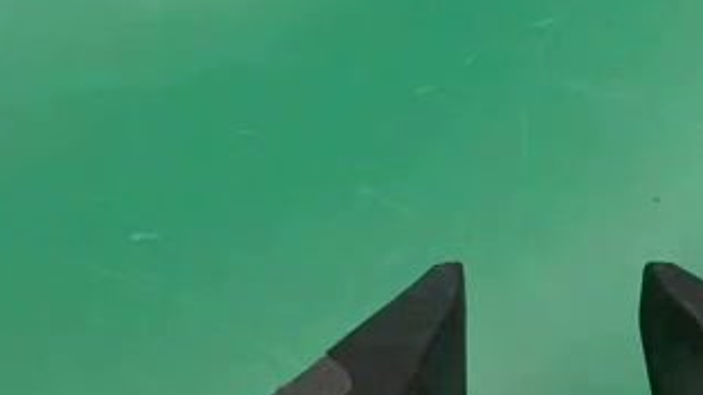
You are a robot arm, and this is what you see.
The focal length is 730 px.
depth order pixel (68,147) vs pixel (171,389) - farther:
Pixel (68,147)
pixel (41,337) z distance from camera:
18.1 centimetres
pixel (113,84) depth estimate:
22.6 centimetres
